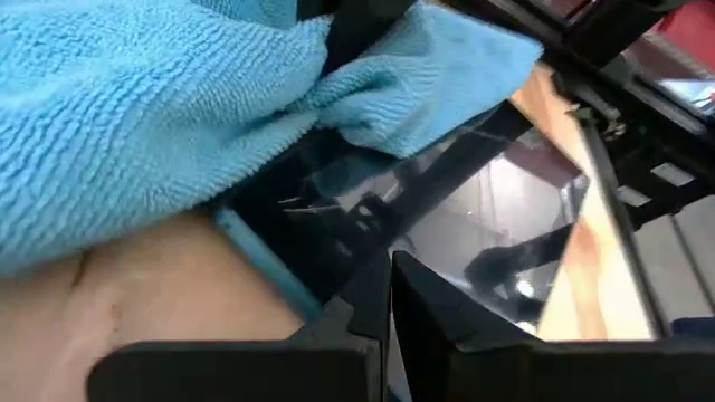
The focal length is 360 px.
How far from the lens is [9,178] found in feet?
0.23

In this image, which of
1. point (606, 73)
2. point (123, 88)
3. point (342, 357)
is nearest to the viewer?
point (342, 357)

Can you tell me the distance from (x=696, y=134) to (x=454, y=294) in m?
0.40

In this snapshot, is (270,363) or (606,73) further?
(606,73)

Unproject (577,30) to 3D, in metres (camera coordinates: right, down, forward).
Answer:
(0.173, -0.139, 0.287)

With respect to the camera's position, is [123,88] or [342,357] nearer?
[342,357]

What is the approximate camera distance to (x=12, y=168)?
0.229 feet

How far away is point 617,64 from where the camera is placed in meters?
0.29

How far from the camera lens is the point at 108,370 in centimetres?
3.5

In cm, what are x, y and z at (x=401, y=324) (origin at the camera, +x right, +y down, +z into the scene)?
(1.0, 3.0, 9.0)

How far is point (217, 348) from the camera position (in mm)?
35

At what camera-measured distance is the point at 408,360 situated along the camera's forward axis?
0.279 feet

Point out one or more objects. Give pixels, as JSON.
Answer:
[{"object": "tablet", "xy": [469, 223]}]

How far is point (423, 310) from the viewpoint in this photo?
0.07 metres

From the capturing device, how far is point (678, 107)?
32.3 cm

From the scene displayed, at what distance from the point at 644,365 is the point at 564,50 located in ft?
1.02

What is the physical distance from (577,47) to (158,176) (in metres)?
0.33
